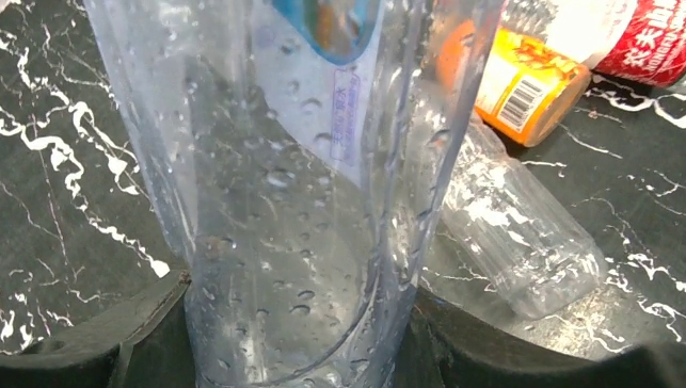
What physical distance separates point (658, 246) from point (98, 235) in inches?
16.48

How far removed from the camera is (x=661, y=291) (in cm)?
32.1

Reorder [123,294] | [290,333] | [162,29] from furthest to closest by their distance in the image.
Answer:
[123,294] > [290,333] > [162,29]

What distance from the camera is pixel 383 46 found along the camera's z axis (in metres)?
0.069

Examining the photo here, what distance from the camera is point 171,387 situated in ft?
0.316

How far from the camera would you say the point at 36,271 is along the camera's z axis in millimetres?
358

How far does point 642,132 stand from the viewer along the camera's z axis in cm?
36.1

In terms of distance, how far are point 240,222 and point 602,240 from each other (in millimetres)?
322

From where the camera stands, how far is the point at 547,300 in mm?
318

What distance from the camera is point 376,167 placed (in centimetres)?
8.0

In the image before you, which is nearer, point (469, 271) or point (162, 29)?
point (162, 29)

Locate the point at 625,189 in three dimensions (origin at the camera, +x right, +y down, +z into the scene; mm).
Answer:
(200, -3, 347)

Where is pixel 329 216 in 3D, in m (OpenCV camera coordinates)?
(-0.003, 0.004, 0.084)

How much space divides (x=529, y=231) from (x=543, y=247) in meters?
0.014

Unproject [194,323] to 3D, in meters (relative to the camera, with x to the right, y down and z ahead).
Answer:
(-0.035, 0.031, 0.105)

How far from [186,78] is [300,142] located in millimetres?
20

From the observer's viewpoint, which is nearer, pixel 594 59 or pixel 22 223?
pixel 594 59

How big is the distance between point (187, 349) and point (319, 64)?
0.077 m

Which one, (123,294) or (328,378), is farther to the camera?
(123,294)

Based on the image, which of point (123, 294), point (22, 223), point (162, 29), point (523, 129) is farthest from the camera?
point (22, 223)

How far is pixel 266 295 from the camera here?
92mm

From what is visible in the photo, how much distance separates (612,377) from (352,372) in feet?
0.236

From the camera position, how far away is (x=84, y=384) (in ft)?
0.187
